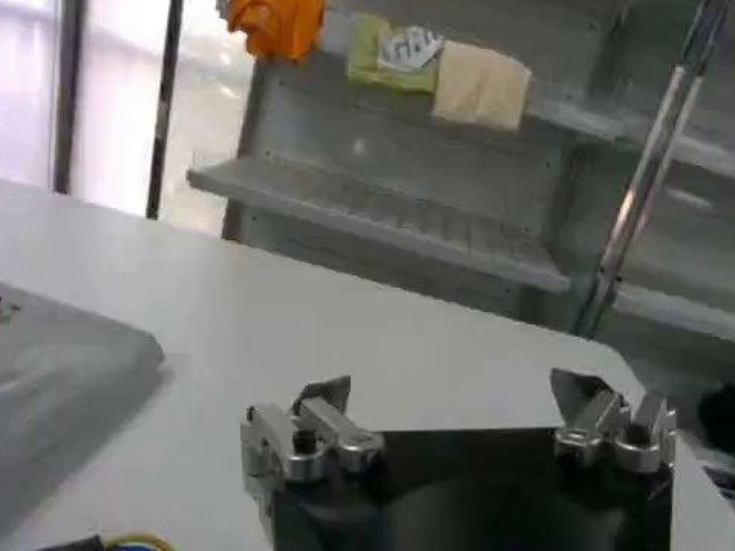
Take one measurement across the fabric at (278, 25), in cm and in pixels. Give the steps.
Real size ≈ 19.4 cm
Edge pixels: (228, 25), (320, 25)
Size in pixels = 320 - 228 = 92 px
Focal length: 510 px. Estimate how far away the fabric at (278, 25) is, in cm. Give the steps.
Distance = focal length × real size / size in pixels = 510 × 19.4 / 92 = 107.5 cm
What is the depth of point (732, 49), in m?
1.39
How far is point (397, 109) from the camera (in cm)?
143.8
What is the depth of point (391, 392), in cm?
40.9
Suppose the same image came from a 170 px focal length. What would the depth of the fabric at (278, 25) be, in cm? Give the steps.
Distance = focal length × real size / size in pixels = 170 × 19.4 / 92 = 35.8 cm
